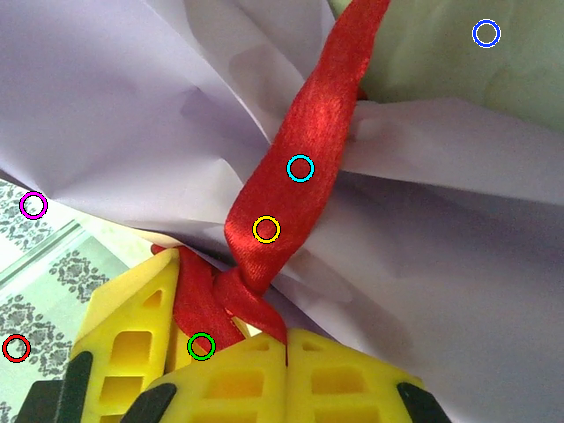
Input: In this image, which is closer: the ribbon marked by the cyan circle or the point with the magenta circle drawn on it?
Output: the ribbon marked by the cyan circle
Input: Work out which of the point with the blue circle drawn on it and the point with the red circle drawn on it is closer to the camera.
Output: the point with the blue circle drawn on it
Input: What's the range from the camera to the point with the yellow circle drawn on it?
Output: 0.080 m
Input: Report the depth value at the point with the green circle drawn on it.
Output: 0.100 m
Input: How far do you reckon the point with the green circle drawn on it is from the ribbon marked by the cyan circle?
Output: 0.061 m
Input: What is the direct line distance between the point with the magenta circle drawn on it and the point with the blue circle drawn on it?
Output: 0.765 m
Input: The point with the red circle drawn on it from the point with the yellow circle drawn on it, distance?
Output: 0.823 m
